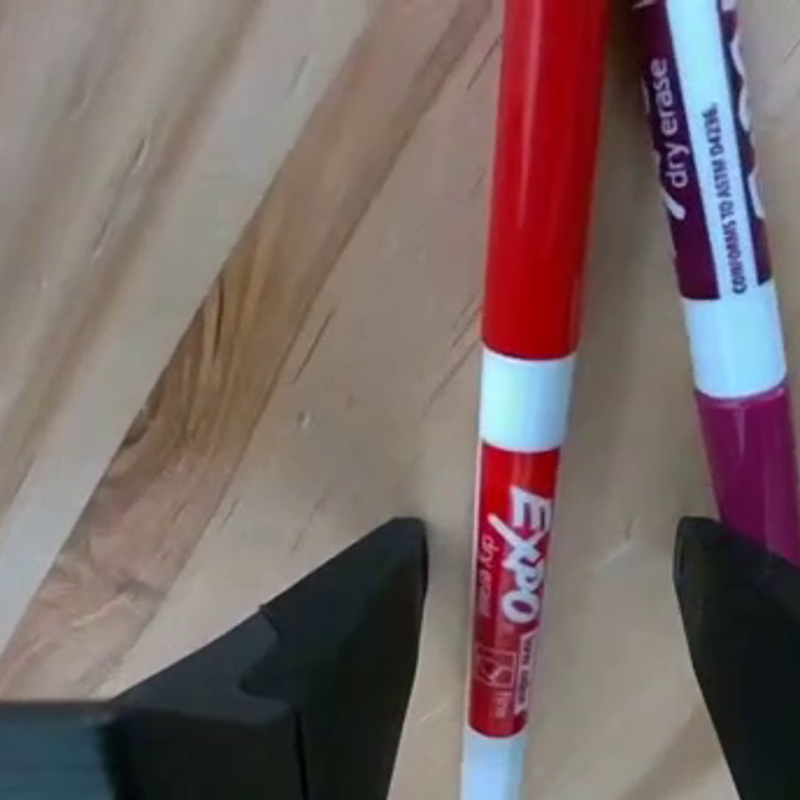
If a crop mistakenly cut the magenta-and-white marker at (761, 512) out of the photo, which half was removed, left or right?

right

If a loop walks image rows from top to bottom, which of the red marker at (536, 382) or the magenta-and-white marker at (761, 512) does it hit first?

the red marker

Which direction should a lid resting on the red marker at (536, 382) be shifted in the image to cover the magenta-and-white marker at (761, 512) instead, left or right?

right

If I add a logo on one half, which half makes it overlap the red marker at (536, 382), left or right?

right

